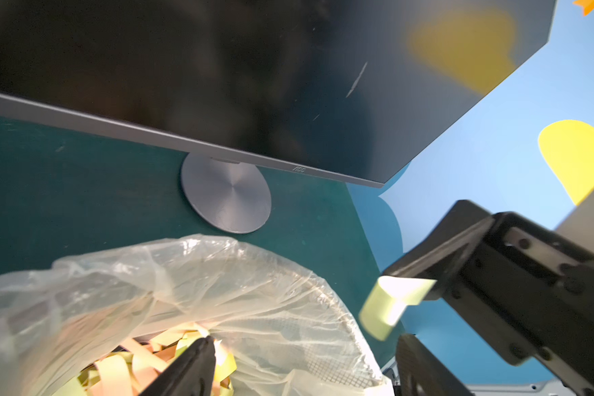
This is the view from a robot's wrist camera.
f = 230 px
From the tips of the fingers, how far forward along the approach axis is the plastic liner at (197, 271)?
~0.030 m
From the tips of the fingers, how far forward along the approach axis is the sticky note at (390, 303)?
~0.020 m
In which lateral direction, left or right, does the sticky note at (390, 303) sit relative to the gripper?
Right
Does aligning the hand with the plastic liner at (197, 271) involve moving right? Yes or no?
No
